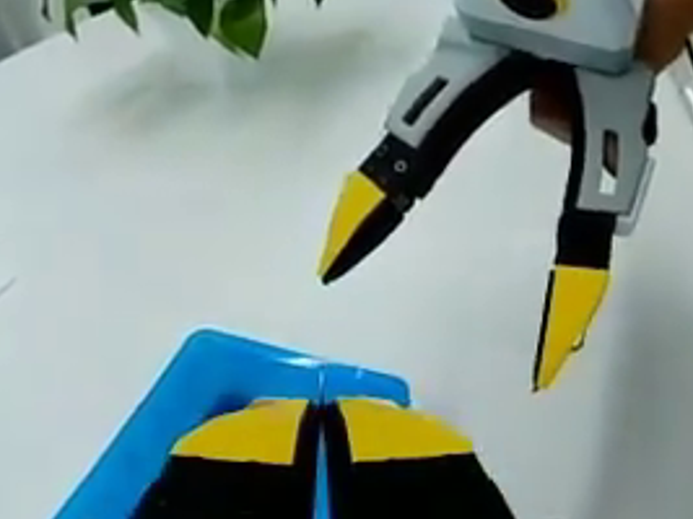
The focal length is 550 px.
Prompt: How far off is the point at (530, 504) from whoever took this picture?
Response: Approx. 25.8 centimeters

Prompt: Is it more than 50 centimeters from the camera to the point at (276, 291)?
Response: No

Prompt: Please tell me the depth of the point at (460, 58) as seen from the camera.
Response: Approx. 22.7 centimeters

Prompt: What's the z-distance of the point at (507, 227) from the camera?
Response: Approx. 43.7 centimeters

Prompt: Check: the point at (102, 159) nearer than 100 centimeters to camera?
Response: Yes

